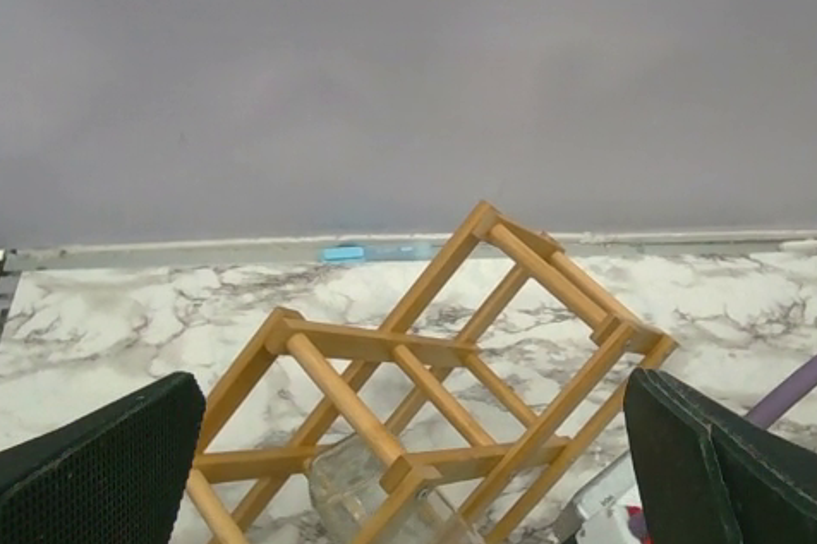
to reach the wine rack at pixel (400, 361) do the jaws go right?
no
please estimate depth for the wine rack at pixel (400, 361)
490 millimetres
